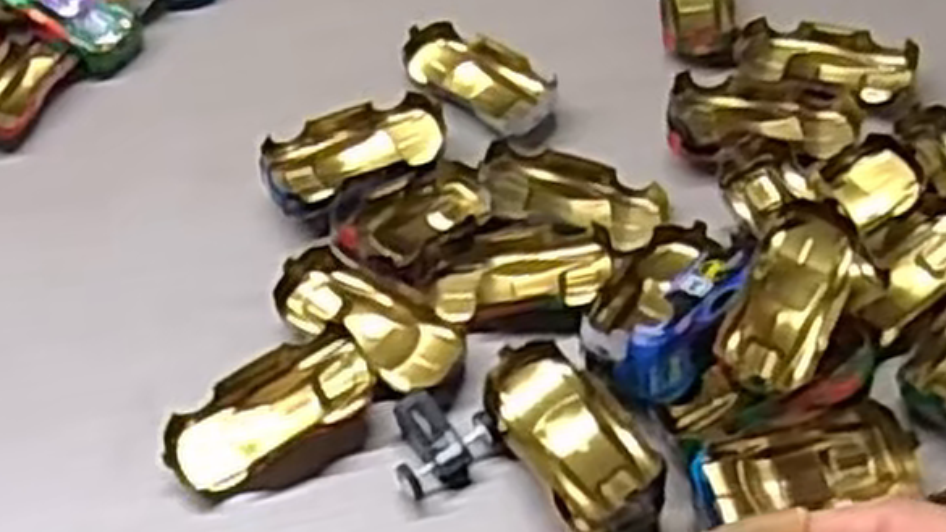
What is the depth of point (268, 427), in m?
0.380
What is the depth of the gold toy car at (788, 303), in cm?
39.1
